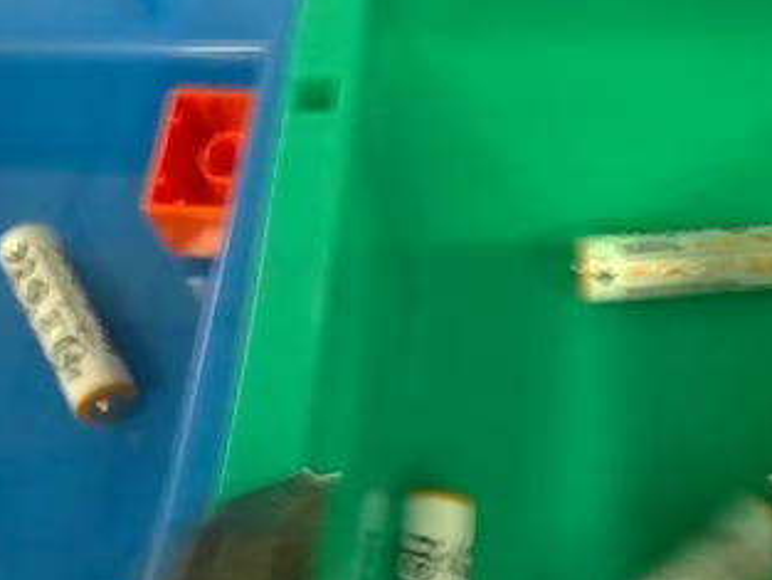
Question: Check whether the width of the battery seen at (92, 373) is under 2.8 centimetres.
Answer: Yes.

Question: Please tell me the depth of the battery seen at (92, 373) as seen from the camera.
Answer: ~21.3 centimetres.

